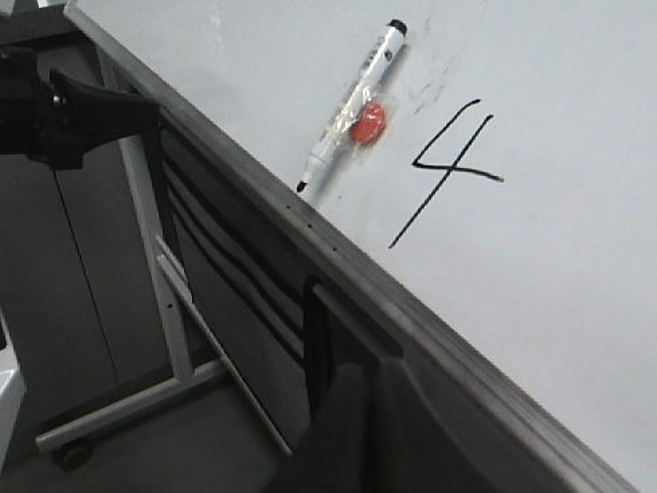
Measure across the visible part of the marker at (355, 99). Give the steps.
Physical size ≈ 12.7 cm
Edges: (300, 191), (401, 23)
Apparent size = √((401 - 300)² + (191 - 23)²) = 196 px
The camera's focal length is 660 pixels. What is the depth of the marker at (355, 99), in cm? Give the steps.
Depth = focal length · physical size / apparent size = 660 · 12.7 / 196 = 42.8 cm
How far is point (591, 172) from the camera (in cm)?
32.1
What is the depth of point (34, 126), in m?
0.430
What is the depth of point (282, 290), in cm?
57.7
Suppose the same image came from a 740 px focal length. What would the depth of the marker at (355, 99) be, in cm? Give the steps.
Depth = focal length · physical size / apparent size = 740 · 12.7 / 196 = 47.9 cm
